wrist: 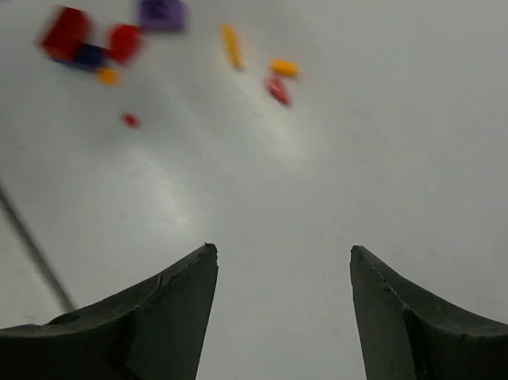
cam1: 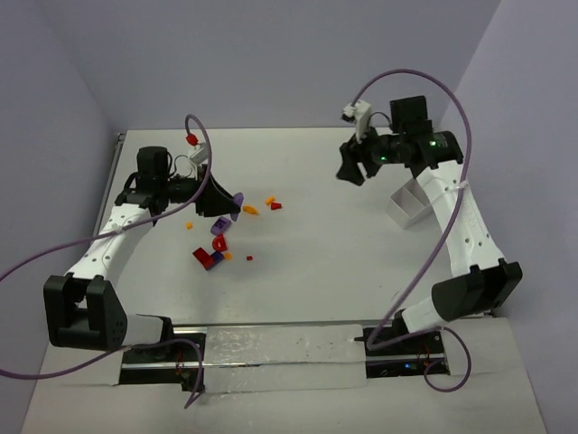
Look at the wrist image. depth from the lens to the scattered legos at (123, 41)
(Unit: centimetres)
45.0cm.
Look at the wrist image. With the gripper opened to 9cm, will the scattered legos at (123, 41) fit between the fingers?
Yes.
